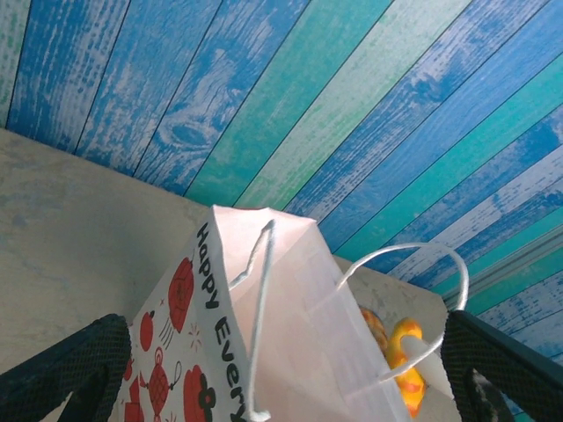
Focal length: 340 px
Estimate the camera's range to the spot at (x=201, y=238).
roughly 0.263 meters
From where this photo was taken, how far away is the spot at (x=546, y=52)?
roughly 0.538 meters
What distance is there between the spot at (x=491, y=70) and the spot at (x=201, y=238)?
roughly 0.551 meters
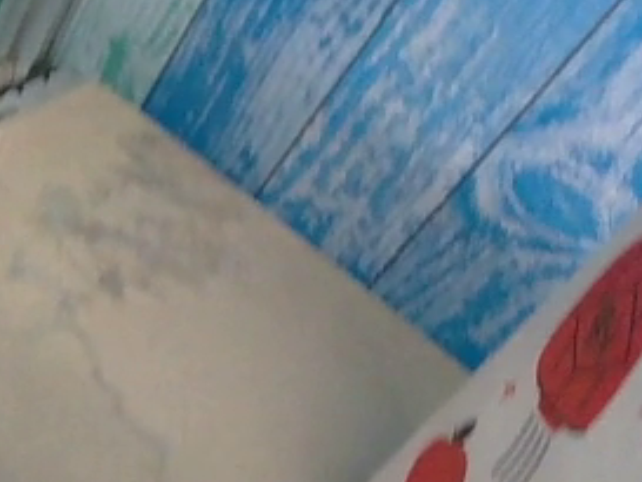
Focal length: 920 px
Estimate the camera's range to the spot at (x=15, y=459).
roughly 0.348 meters
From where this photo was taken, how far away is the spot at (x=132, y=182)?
roughly 0.526 meters
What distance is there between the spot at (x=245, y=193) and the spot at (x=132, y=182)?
roughly 0.099 meters
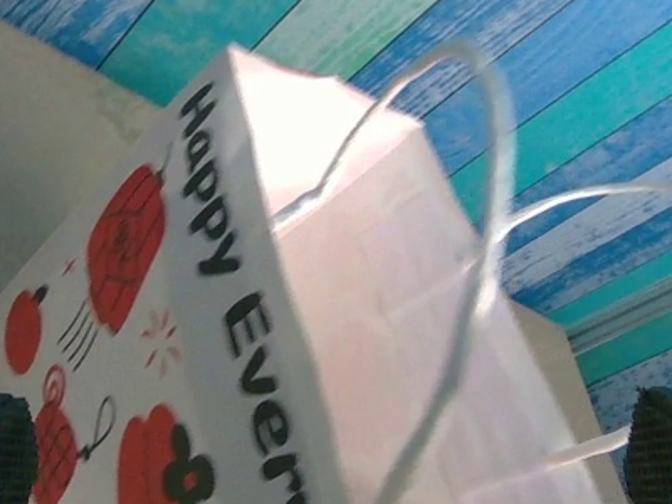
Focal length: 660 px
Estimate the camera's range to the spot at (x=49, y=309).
roughly 0.269 meters
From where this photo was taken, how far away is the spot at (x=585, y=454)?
roughly 0.242 meters
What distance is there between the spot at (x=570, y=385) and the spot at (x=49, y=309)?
roughly 0.839 meters
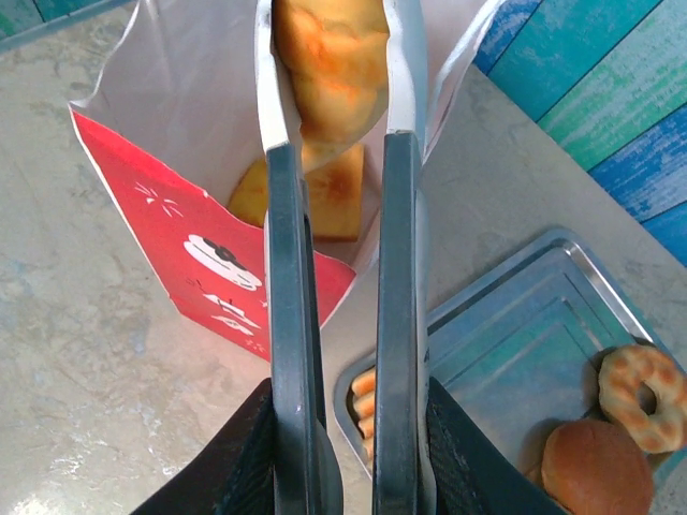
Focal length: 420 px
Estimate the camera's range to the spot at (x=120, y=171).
roughly 0.156 meters
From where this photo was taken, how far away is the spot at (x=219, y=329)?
roughly 0.353 meters
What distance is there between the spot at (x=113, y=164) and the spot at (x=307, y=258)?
roughly 0.104 meters
